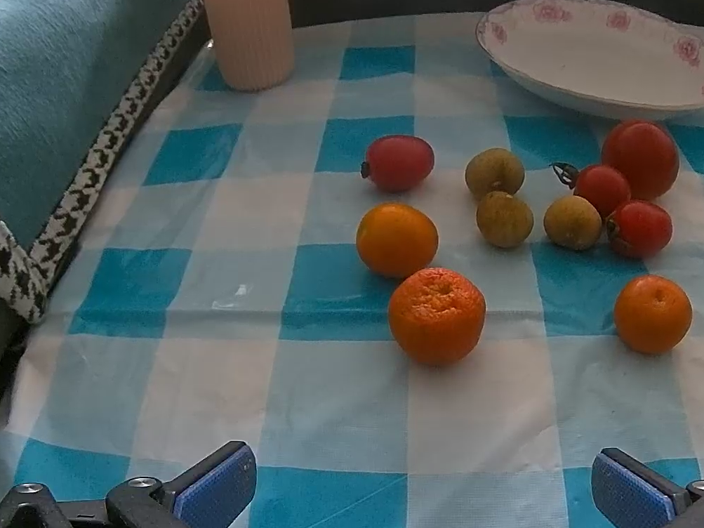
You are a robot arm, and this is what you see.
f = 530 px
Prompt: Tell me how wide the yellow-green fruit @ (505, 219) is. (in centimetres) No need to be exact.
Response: 3 centimetres, roughly.

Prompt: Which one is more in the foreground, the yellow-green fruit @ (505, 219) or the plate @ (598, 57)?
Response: The yellow-green fruit is closest.

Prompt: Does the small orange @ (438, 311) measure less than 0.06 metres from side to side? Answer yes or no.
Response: Yes

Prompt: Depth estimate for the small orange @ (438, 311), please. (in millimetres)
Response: 186 millimetres, roughly.

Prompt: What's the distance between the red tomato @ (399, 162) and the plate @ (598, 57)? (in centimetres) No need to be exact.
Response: My estimate is 21 centimetres.

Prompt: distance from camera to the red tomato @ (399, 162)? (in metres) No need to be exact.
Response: Approximately 0.25 metres.

